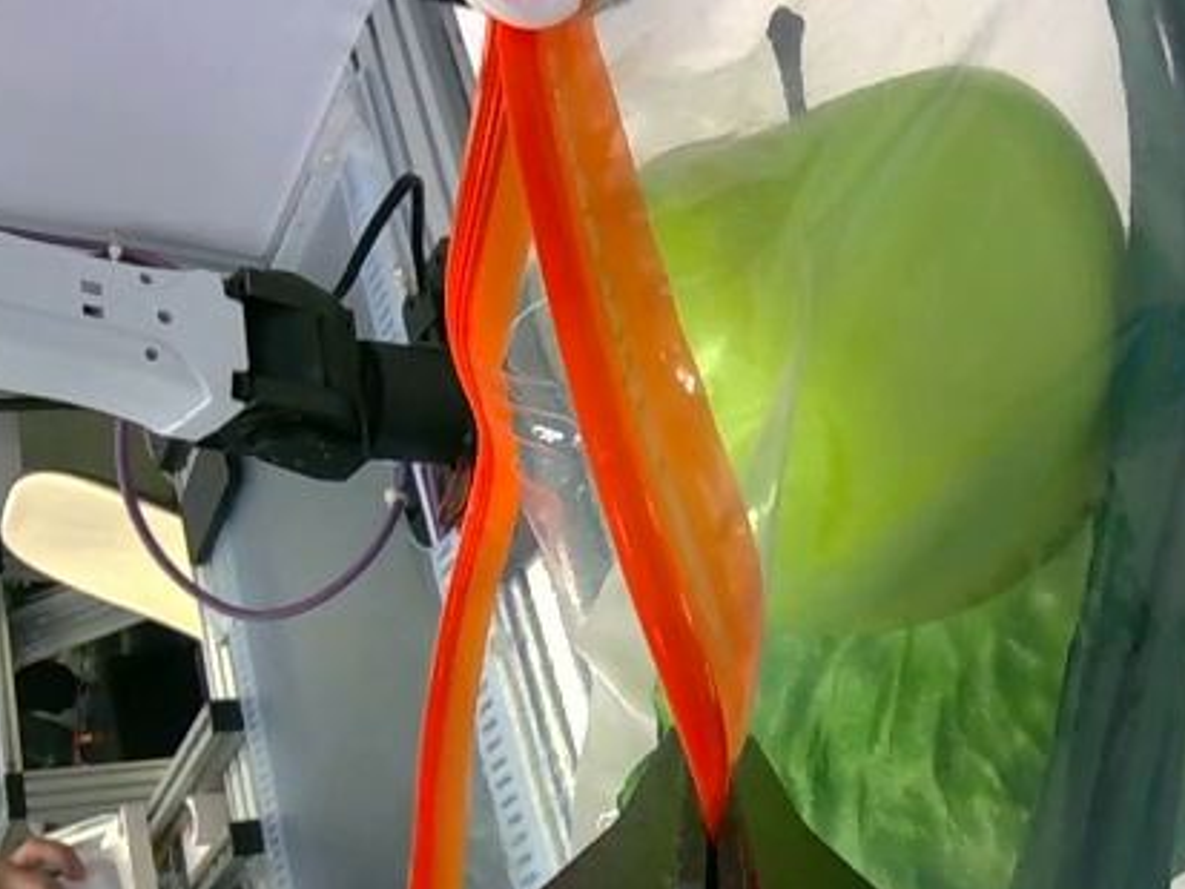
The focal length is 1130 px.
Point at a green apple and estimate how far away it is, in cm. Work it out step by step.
Pixel: (896, 262)
Endpoints: (847, 96), (998, 592)
Span in pixels = √((998 − 847)² + (592 − 96)²) = 518 px
Real span ≈ 8.1 cm
Depth = focal length × real span / span in pixels = 1130 × 8.1 / 518 = 17.7 cm
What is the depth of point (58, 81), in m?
0.703
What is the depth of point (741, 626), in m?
0.132
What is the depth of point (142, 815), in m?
1.188
